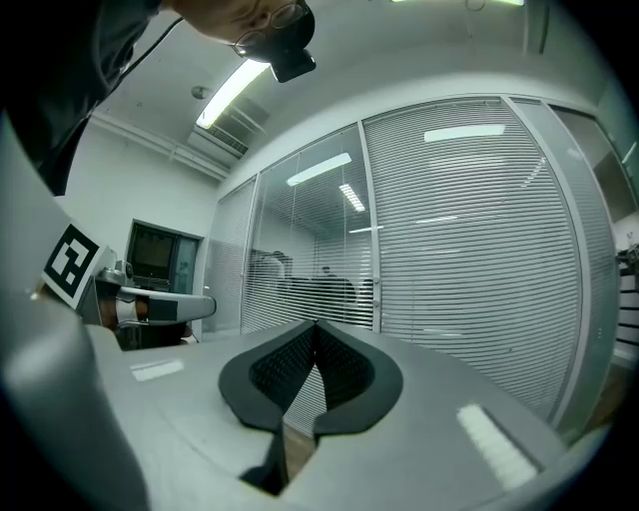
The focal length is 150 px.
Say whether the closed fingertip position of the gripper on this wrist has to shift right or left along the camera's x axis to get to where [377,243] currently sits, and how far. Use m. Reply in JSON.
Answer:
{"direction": "right", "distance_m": 0.278}

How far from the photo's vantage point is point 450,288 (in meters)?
0.501

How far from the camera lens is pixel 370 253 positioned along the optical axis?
2.398 feet

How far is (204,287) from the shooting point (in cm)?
184.3

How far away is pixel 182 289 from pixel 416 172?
339.2 cm

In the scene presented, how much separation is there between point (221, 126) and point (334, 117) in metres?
2.162

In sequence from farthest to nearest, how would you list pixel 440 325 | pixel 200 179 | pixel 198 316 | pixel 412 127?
pixel 200 179 > pixel 412 127 > pixel 440 325 > pixel 198 316

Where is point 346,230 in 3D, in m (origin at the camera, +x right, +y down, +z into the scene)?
(0.146, -0.124, 0.820)

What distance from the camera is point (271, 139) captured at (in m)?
1.476

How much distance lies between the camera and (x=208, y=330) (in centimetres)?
160.5

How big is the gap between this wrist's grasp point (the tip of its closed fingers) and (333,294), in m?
0.720

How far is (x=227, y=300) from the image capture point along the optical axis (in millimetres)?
1372

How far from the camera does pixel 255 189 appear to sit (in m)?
1.370

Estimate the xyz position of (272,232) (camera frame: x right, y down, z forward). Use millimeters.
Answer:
(-384, -162, 1157)

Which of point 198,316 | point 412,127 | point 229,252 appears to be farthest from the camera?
point 229,252

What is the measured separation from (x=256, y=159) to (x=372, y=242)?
67.55 inches

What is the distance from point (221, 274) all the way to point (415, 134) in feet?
6.971

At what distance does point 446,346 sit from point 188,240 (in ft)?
11.148

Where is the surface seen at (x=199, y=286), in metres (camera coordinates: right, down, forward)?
(-1.926, 0.549, 1.986)

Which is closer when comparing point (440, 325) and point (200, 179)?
point (440, 325)

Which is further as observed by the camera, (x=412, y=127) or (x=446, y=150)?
(x=412, y=127)

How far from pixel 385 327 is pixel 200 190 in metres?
3.113

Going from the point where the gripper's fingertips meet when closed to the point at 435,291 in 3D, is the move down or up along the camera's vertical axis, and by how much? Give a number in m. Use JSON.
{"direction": "down", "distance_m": 0.114}

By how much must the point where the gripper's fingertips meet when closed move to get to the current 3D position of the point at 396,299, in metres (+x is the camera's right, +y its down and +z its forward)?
(0.352, 0.162, 0.517)

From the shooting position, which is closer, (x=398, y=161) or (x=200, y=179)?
(x=398, y=161)

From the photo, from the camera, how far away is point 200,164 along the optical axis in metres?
1.776

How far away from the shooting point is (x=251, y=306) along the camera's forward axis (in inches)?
45.86
